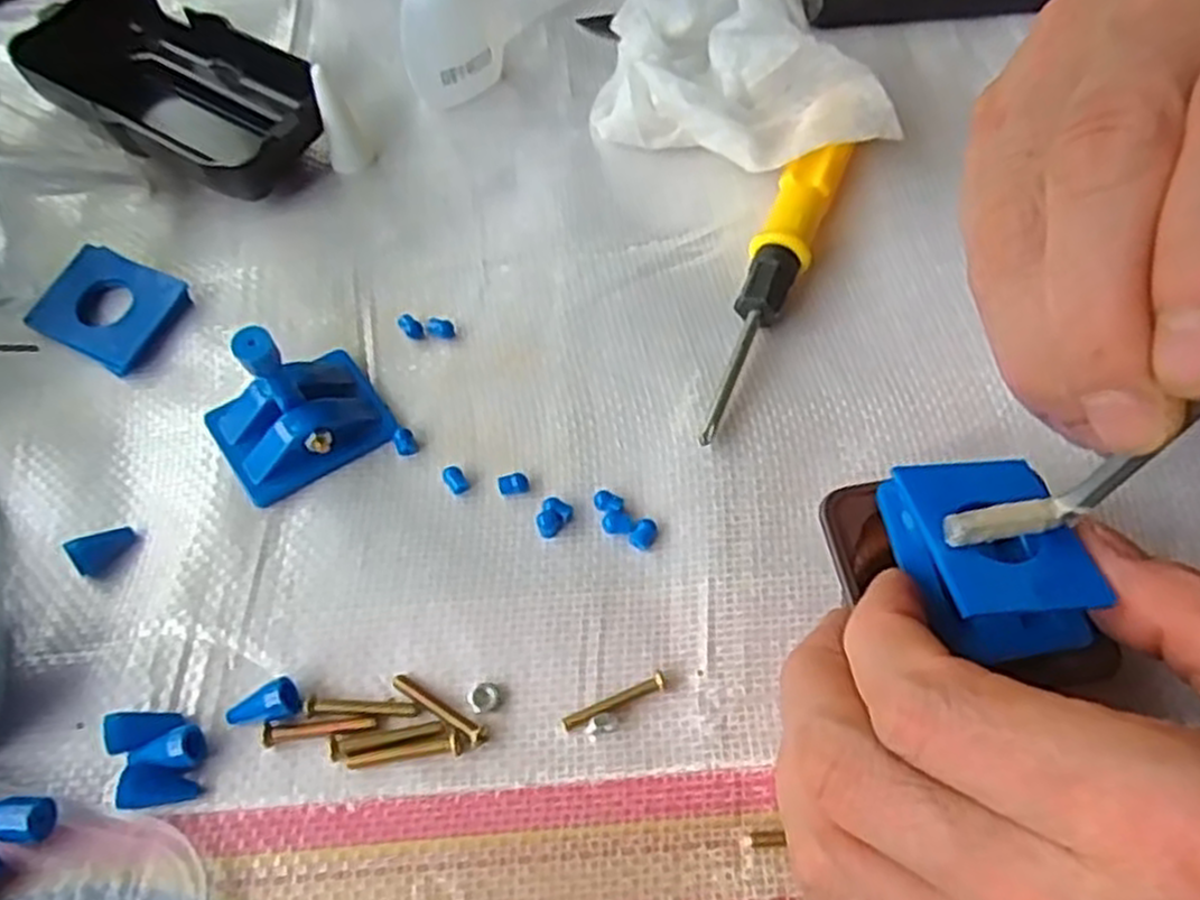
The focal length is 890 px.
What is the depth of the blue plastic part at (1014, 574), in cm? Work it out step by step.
Endpoints: (939, 464), (1047, 657)
Physical span ≈ 4.7 cm
Apparent span = sqrt((1047 - 939)^2 + (657 - 464)^2) = 221 px
Depth = focal length * physical span / apparent span = 890 * 4.7 / 221 = 18.9 cm
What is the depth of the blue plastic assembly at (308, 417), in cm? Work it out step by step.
Endpoints: (211, 435), (366, 375)
Physical span ≈ 4.4 cm
Apparent span = sqrt((366 - 211)^2 + (435 - 375)^2) = 166 px
Depth = focal length * physical span / apparent span = 890 * 4.4 / 166 = 23.6 cm
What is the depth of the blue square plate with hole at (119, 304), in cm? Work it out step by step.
Endpoints: (55, 278), (167, 337)
Physical span ≈ 3.9 cm
Apparent span = sqrt((167 - 55)^2 + (337 - 278)^2) = 127 px
Depth = focal length * physical span / apparent span = 890 * 3.9 / 127 = 27.3 cm
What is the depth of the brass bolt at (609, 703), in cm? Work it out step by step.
Endpoints: (563, 730), (669, 678)
Physical span ≈ 2.8 cm
Apparent span = sqrt((669 - 563)^2 + (730 - 678)^2) = 118 px
Depth = focal length * physical span / apparent span = 890 * 2.8 / 118 = 21.1 cm
